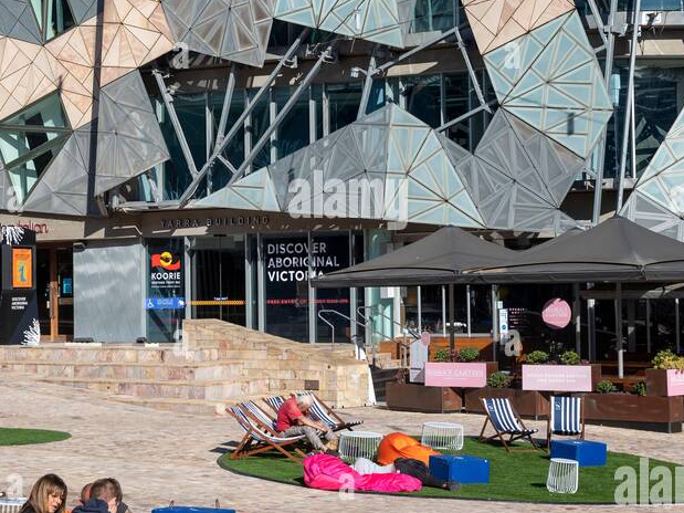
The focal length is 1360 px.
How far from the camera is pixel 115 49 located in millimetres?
39104

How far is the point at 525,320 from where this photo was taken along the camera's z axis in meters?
35.3

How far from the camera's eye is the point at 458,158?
36291 millimetres

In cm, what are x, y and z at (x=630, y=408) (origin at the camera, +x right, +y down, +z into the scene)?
(496, 261, 2336)

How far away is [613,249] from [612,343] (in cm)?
939

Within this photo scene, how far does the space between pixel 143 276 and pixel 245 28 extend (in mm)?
7805

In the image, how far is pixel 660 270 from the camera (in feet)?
76.3

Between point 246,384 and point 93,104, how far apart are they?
51.4 ft

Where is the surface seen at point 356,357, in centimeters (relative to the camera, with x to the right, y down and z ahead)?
(35, 246, 3310)

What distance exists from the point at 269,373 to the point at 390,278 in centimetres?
375

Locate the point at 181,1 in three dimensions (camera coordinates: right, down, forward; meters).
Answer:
(-4.52, -7.19, 38.37)

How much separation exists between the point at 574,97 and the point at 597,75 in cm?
82

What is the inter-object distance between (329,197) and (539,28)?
23.2 ft

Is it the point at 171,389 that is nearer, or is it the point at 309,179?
the point at 171,389

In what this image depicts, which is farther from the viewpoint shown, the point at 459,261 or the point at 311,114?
the point at 311,114

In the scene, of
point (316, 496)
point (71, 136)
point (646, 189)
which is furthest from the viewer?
point (71, 136)

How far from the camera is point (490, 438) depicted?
20.8 metres

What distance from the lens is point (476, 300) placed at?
1425 inches

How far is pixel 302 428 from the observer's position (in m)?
18.4

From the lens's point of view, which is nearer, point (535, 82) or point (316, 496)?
point (316, 496)

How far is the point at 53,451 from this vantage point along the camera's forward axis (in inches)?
726

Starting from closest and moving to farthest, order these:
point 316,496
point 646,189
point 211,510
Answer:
point 211,510 < point 316,496 < point 646,189

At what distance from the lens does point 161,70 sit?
131ft
